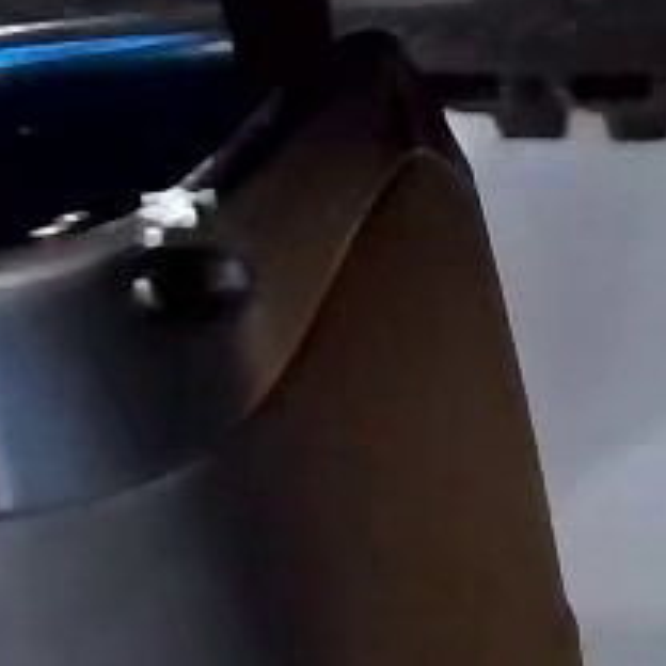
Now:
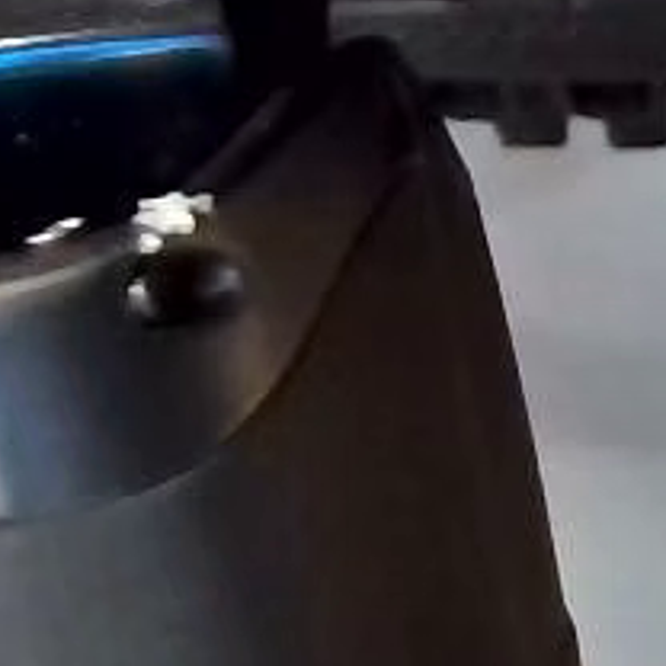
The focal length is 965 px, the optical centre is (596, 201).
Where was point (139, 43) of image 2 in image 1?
moved
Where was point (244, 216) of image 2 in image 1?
on the gripper
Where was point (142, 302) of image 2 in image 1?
on the gripper
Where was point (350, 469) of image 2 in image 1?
on the gripper
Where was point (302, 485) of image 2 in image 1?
on the gripper
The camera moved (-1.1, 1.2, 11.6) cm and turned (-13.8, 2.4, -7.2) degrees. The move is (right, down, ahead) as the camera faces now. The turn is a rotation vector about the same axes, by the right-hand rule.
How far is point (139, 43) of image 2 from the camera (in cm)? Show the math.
Match in image 1: it moved, so can't triangulate
Depth ≈ 6.5 cm
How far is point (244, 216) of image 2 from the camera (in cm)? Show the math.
Match in image 1: it moves with the camera, so can't triangulate
Depth ≈ 5.5 cm
